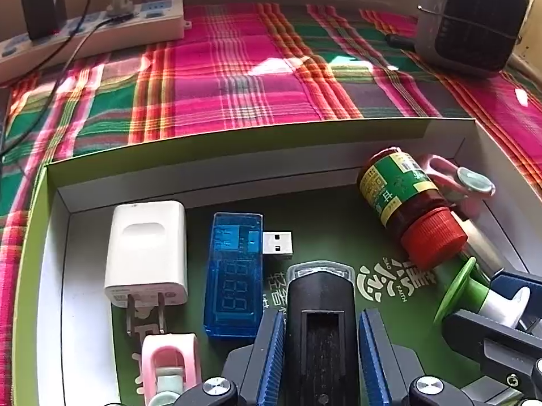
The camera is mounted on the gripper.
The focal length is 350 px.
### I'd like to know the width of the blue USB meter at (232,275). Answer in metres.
0.021 m

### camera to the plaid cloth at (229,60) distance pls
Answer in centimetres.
26.7 cm

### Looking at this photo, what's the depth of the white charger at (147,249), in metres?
0.122 m

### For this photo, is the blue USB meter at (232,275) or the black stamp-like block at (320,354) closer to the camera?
The black stamp-like block

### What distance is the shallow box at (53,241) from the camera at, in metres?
0.123 m

